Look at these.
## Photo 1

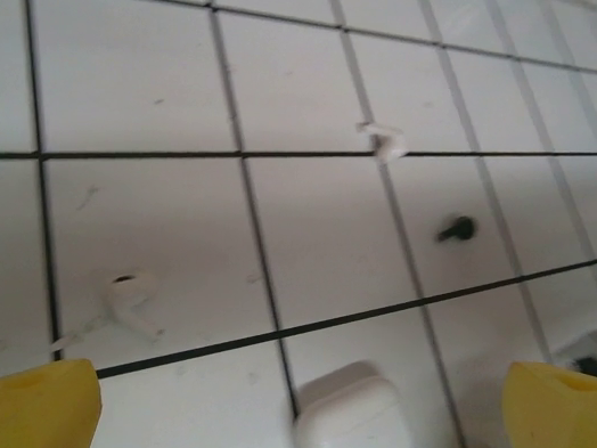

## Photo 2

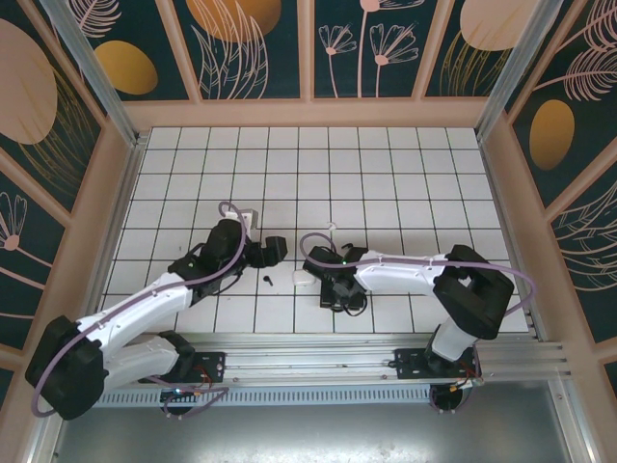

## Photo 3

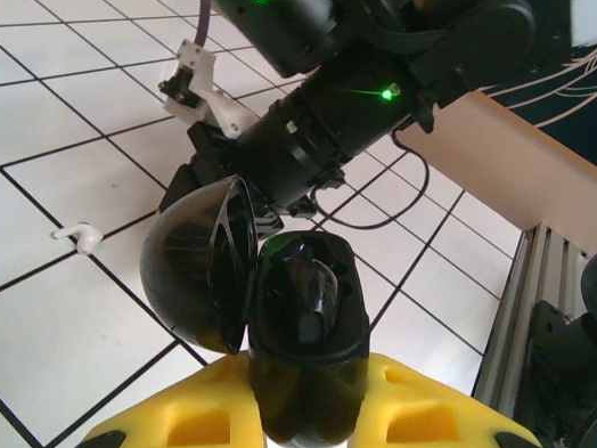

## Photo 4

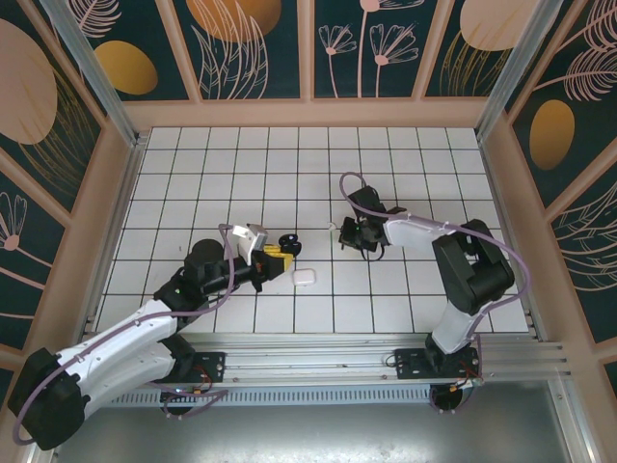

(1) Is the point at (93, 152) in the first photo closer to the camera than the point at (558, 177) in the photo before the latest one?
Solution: yep
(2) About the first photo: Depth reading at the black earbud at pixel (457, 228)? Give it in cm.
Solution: approximately 30.5 cm
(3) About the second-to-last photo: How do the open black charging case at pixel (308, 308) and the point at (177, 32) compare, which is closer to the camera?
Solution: the open black charging case at pixel (308, 308)
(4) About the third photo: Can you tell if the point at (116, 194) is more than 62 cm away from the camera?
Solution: nope
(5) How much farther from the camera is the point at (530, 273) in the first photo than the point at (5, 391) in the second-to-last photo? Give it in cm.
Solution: 9.4 cm
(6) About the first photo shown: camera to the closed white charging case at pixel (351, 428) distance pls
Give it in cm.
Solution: approximately 21.4 cm
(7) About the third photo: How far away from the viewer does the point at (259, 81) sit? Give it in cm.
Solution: approximately 64.1 cm
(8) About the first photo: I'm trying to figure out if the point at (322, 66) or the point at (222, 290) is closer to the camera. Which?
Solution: the point at (222, 290)
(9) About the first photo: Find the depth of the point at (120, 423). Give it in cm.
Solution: approximately 18.5 cm
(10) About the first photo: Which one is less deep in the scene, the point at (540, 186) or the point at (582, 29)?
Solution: the point at (540, 186)
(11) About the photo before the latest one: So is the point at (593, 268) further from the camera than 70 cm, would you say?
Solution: nope
